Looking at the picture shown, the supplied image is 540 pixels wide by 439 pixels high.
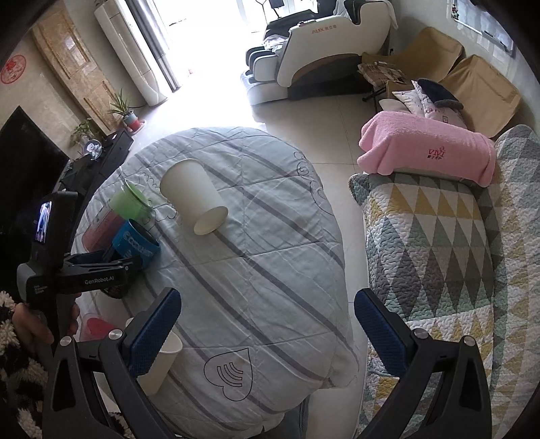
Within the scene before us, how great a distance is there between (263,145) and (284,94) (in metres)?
1.462

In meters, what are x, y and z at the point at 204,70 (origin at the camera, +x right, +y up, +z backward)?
(-0.860, 2.262, -2.185)

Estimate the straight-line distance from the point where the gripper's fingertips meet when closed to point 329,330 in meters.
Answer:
0.126

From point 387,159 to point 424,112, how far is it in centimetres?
53.1

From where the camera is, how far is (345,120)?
50.44 inches

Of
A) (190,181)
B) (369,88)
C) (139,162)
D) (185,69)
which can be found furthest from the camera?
(185,69)

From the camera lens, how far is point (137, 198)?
26.5 cm

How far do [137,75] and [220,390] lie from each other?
277.7cm

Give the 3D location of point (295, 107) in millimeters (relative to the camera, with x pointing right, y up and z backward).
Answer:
(235, 978, -1420)

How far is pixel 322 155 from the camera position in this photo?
45.96 inches

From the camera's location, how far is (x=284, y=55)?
1031 mm

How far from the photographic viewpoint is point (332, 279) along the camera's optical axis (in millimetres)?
226

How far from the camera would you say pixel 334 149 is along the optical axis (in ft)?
3.861

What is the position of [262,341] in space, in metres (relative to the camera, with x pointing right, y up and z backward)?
(-0.004, -0.121, -0.207)

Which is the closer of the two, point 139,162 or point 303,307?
point 303,307

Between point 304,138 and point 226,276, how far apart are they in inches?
48.91

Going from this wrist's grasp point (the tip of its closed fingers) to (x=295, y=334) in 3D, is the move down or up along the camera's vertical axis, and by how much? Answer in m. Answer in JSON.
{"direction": "down", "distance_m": 0.074}

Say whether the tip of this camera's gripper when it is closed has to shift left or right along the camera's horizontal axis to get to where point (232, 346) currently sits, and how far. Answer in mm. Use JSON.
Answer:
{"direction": "left", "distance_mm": 39}

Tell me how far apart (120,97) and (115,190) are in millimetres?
2023

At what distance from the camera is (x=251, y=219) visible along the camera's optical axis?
10.62 inches

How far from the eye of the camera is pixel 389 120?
0.508 metres

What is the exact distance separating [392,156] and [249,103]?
1.432 meters

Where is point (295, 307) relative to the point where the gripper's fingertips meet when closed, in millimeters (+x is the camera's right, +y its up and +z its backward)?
(32, -46, -87)

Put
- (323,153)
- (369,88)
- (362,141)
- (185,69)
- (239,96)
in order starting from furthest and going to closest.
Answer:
(185,69)
(239,96)
(369,88)
(323,153)
(362,141)

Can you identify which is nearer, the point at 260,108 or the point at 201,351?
the point at 201,351

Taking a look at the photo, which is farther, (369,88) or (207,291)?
(369,88)

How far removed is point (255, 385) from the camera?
0.611 ft
